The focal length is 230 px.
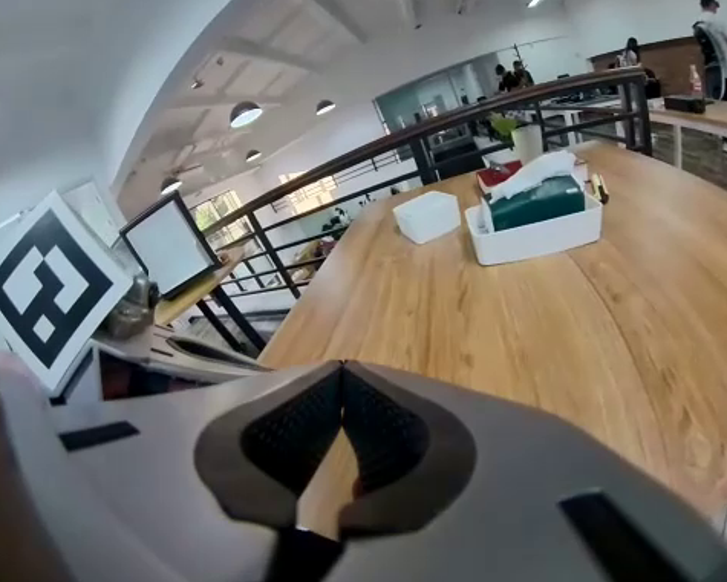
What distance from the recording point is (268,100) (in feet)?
13.825

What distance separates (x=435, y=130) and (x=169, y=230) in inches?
55.11

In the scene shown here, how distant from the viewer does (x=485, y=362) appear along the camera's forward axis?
250mm

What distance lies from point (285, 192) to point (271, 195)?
120 millimetres

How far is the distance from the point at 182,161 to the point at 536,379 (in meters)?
6.395

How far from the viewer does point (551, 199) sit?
289 millimetres

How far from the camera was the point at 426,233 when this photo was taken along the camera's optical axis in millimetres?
499

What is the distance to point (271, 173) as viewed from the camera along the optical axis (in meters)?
5.502

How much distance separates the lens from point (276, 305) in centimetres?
203.3

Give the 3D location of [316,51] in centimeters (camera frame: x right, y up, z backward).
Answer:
(-95.8, 505.8, -328.7)

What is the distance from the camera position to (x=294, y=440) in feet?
0.266

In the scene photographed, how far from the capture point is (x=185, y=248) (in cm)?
96.1

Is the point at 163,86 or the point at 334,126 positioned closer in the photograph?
the point at 163,86

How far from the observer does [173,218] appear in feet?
2.878

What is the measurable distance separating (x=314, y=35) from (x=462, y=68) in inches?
140.17

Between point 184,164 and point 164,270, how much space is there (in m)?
5.101

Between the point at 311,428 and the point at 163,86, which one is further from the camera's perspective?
the point at 163,86

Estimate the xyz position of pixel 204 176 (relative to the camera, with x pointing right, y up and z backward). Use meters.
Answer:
(-3.883, 2.650, -4.441)

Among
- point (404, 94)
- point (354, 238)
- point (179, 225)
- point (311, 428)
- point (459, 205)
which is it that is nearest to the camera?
point (311, 428)

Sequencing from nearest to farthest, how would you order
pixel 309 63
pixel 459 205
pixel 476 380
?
pixel 476 380 → pixel 459 205 → pixel 309 63

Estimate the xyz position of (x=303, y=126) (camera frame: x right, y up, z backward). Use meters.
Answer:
(-1.513, 4.178, -4.874)

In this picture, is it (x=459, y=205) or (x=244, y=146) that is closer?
(x=459, y=205)

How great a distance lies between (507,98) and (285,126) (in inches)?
232.75
